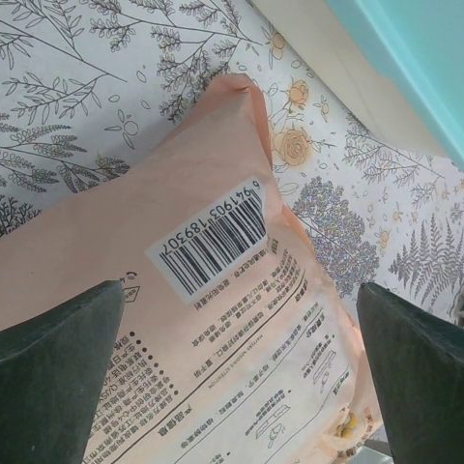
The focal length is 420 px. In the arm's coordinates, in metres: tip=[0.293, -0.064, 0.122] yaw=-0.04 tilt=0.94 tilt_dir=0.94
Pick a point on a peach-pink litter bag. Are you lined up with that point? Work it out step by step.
Peach-pink litter bag: pixel (240, 382)
Going straight down, the gripper lands at: (173, 265)
Offset right in the picture ≈ 0.028 m
Offset up in the picture ≈ -0.061 m
Picture right, in the arm's axes = (cos(yaw), sin(yaw)) = (cos(-0.04), sin(-0.04)) = (0.999, -0.040)
Picture up, in the arm's axes = (-sin(yaw), cos(yaw)) = (0.040, 0.999)
Move = offset right × picture right + offset up × picture up = 0.028 × (0.999, -0.040) + (-0.061) × (0.040, 0.999) = (0.026, -0.062) m
Goal = tip + move = (0.293, -0.064) + (0.026, -0.062) = (0.319, -0.126) m
Length of the move = √(0.026² + (-0.062)²) = 0.067 m
Lined up (within 0.02 m)? 0.067 ≥ 0.02, so no
